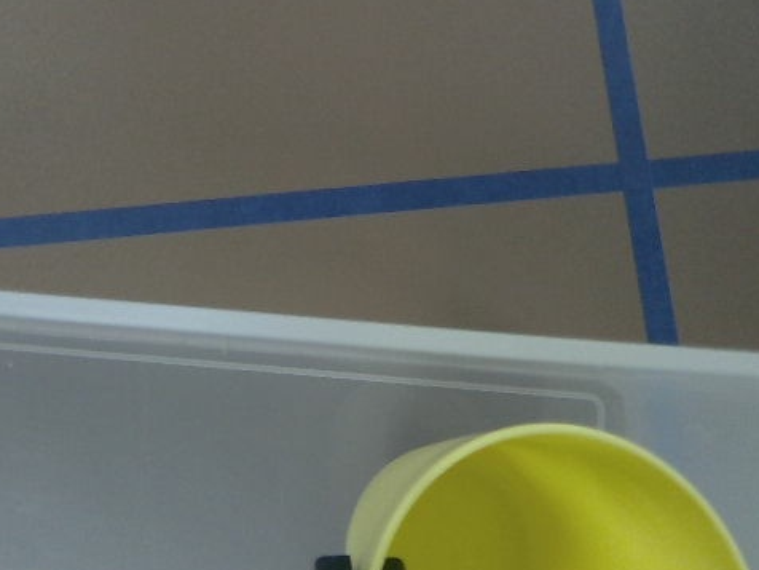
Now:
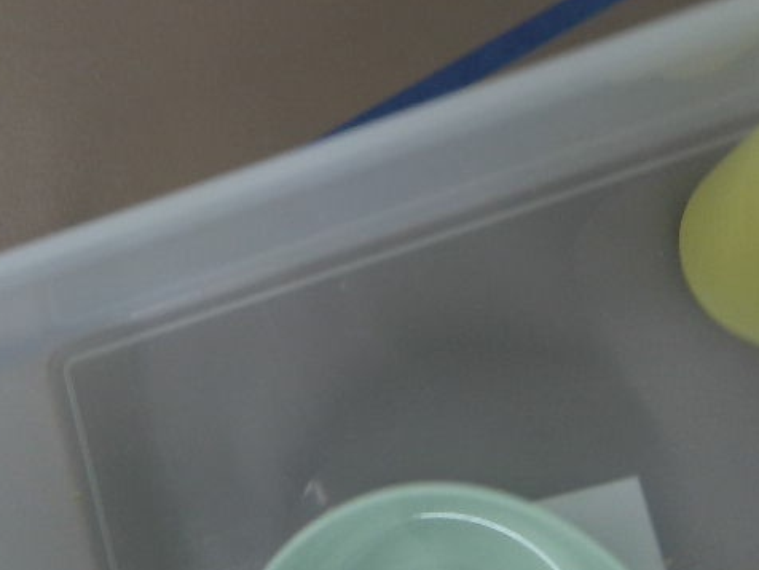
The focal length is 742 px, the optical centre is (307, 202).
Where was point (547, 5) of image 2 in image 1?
[321, 182]
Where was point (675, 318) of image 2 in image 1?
[293, 524]
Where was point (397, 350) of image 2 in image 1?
[32, 446]
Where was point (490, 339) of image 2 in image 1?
[120, 472]
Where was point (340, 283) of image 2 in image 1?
[9, 360]
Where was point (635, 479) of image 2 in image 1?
out of view
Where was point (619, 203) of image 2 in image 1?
[295, 396]
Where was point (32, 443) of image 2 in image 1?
out of view
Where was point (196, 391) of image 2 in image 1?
out of view
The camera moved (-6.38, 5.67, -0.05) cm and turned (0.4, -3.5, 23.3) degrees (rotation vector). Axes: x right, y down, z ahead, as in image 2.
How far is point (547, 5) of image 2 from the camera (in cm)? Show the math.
Match in image 1: (321, 182)
Lens distortion: small
With the camera's turn undone = (321, 182) rotated by (-0.4, 3.5, -23.3) degrees = (357, 174)
Shift in x = 357 - 547 = -190 px
Pixels from centre = 357 - 307 = 50 px
Depth = (focal length * move right - pixels from centre * move ahead) / shift = (742 * (-6.38) - 50 * (-0.05)) / (-190) = (-4733.96 - (-2.5)) / (-190) = -4731.46 / (-190) = 24.9 cm
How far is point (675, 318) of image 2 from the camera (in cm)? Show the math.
Match in image 1: (293, 524)
Lens distortion: small
With the camera's turn undone = (293, 524) rotated by (-0.4, 3.5, -23.3) degrees = (468, 502)
Shift in x = 468 - 675 = -207 px
Pixels from centre = 468 - 307 = 161 px
Depth = (focal length * move right - pixels from centre * move ahead) / shift = (742 * (-6.38) - 161 * (-0.05)) / (-207) = (-4733.96 - (-8.05)) / (-207) = -4725.91 / (-207) = 22.8 cm
